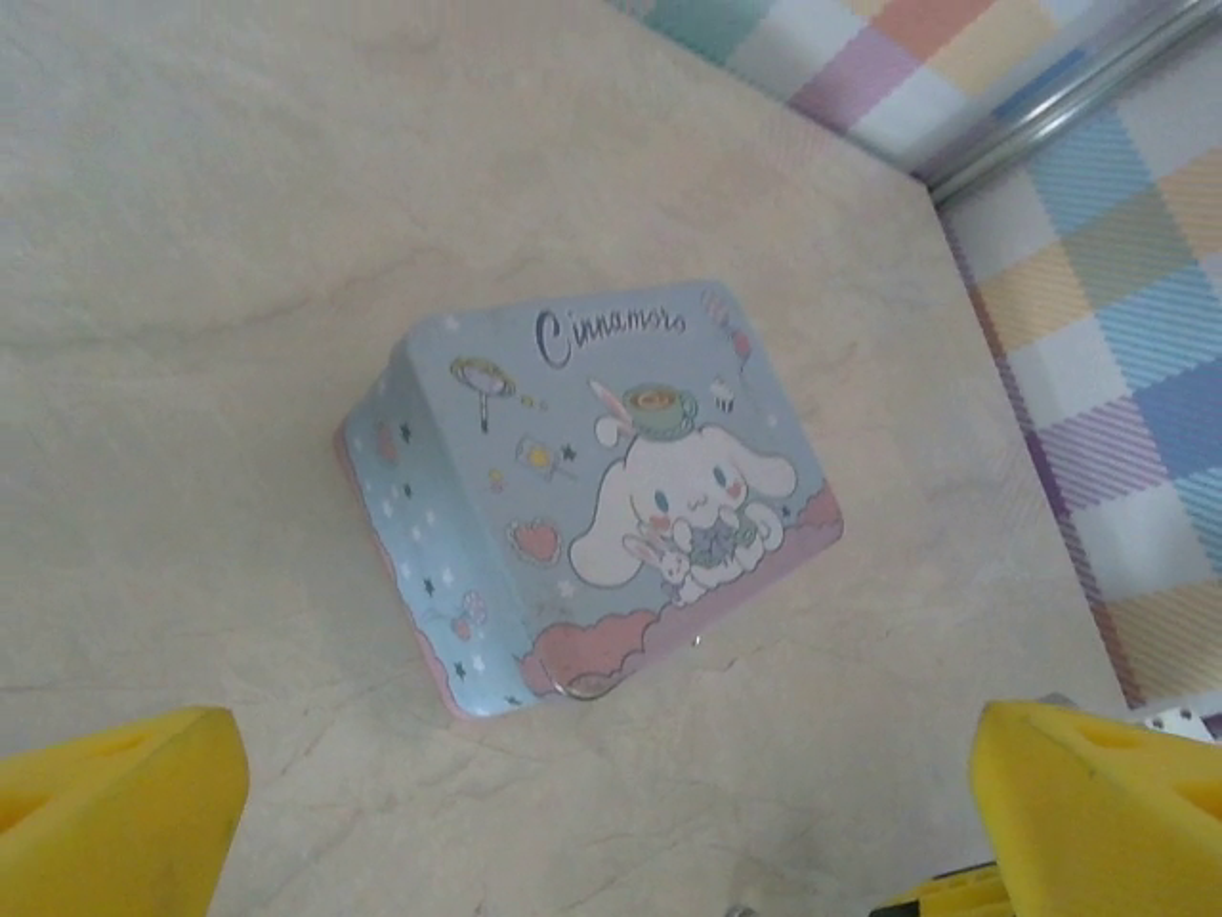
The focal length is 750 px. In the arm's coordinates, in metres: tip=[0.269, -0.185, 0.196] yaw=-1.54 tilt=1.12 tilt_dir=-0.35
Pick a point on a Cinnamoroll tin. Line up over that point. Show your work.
Cinnamoroll tin: pixel (611, 497)
Going straight down, the gripper lands at: (231, 833)
Error right in the image ≈ 0.079 m
Error up in the image ≈ 0.101 m
Image right, in the arm's axes = (cos(yaw), sin(yaw)) = (cos(-1.54), sin(-1.54)) = (0.031, -1.000)
Image up, in the arm's axes = (-sin(yaw), cos(yaw)) = (1.000, 0.031)
Move = error right × image right + error up × image up = 0.079 × (0.031, -1.000) + 0.101 × (1.000, 0.031) = (0.103, -0.076) m
Target = tip + move = (0.269, -0.185) + (0.103, -0.076) = (0.372, -0.261) m
Distance to move = √(0.103² + (-0.076)²) = 0.128 m
Already lined up (within 0.02 m)? 0.128 ≥ 0.02, so no
